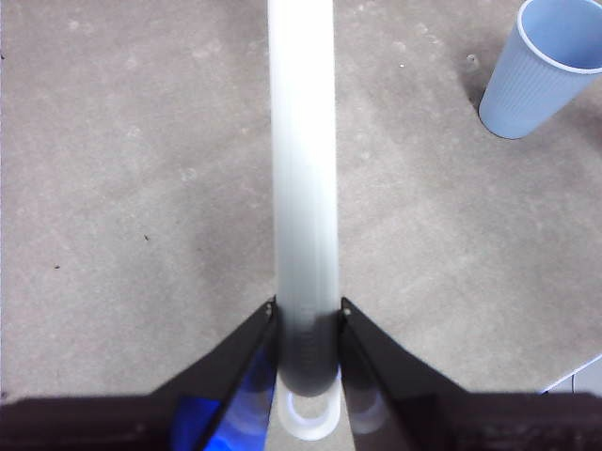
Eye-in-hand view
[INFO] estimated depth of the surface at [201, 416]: 7 centimeters
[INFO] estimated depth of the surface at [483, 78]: 44 centimeters
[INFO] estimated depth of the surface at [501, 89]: 37 centimeters
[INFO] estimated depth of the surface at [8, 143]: 39 centimeters
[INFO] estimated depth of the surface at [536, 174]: 40 centimeters
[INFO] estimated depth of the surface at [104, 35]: 45 centimeters
